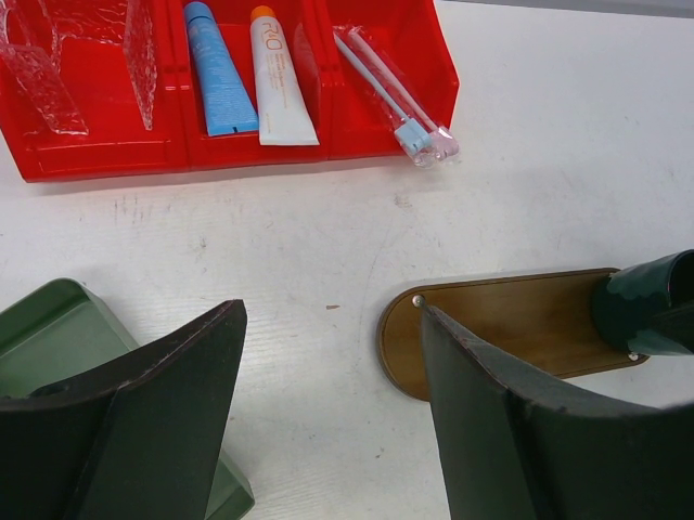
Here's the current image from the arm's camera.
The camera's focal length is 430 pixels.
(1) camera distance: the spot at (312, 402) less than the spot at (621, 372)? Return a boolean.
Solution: true
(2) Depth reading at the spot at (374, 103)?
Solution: 0.409 meters
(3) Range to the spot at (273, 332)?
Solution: 0.363 meters
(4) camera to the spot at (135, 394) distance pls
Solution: 0.075 meters
